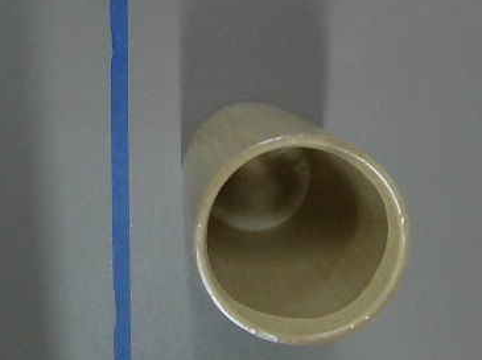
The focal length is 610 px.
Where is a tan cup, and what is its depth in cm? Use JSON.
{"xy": [300, 222], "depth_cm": 33.3}
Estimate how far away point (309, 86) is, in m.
0.347
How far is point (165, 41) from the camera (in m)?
0.341
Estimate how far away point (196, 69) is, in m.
0.343
